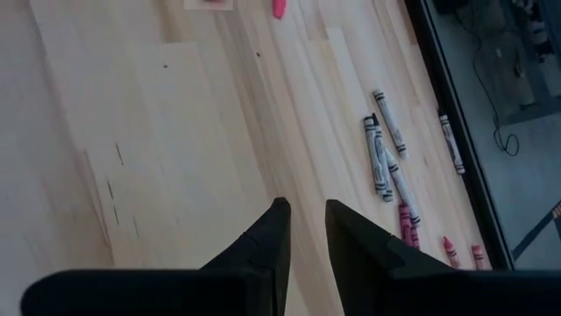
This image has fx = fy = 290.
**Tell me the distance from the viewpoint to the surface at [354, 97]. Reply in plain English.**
From the viewpoint of this photo, the surface at [354, 97] is 0.292 meters away.

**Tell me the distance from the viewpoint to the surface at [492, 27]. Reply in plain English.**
From the viewpoint of this photo, the surface at [492, 27] is 2.394 meters away.

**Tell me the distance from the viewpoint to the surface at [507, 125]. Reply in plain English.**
From the viewpoint of this photo, the surface at [507, 125] is 2.243 meters away.

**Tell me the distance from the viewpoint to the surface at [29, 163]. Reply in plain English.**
From the viewpoint of this photo, the surface at [29, 163] is 0.156 meters away.

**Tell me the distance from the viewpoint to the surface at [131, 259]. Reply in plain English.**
From the viewpoint of this photo, the surface at [131, 259] is 0.172 meters away.

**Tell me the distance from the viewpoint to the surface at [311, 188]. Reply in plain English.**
From the viewpoint of this photo, the surface at [311, 188] is 0.247 meters away.

